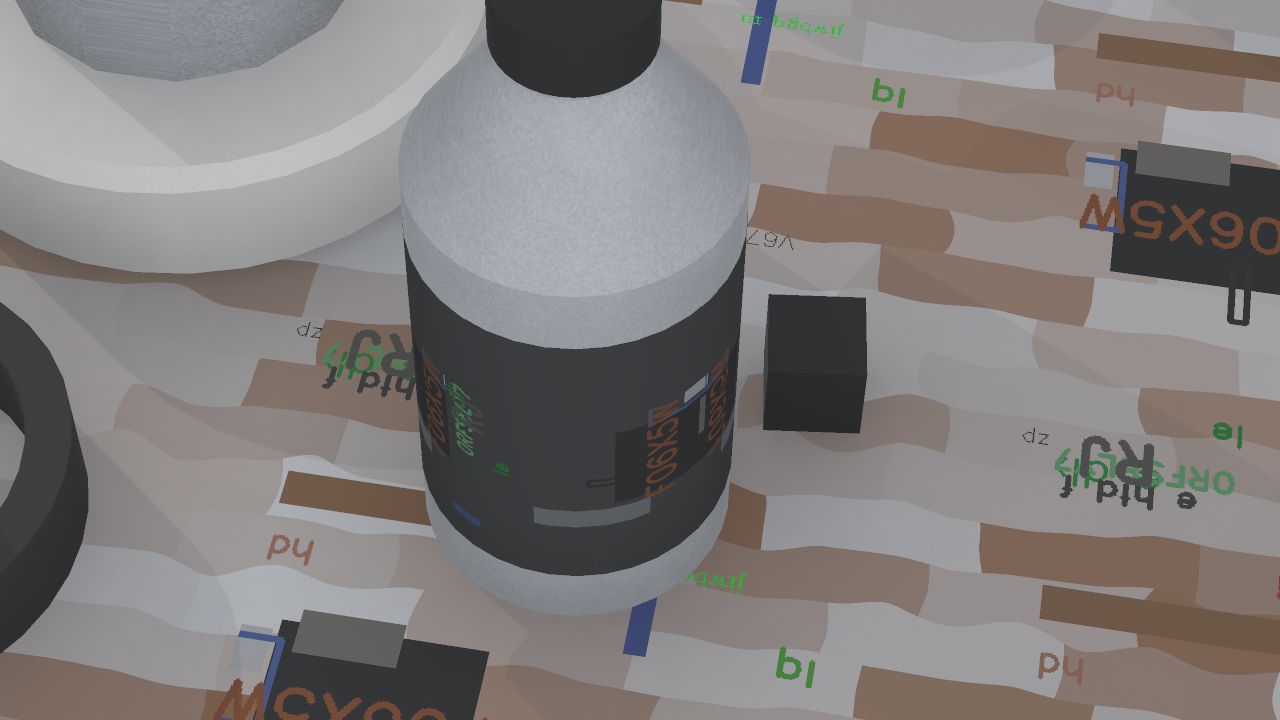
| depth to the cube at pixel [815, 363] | 0.585 meters |
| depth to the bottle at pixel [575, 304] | 0.490 meters |
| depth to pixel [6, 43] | 0.618 meters |
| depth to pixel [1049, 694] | 0.561 meters |
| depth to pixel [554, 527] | 0.546 meters |
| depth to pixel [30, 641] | 0.566 meters |
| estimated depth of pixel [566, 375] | 0.507 meters |
